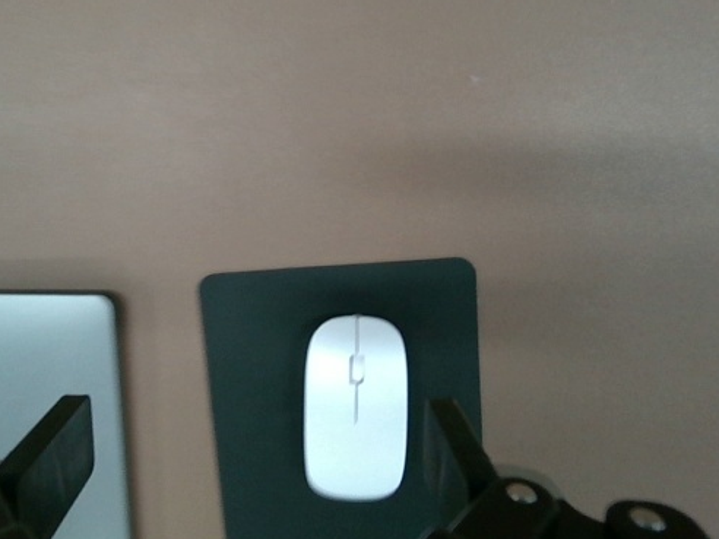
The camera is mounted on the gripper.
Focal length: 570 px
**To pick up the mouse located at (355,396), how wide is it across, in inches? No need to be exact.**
About 2 inches across.

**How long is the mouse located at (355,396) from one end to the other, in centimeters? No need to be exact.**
I'd guess 11 centimeters.

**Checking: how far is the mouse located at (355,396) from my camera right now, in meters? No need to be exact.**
0.32 meters.

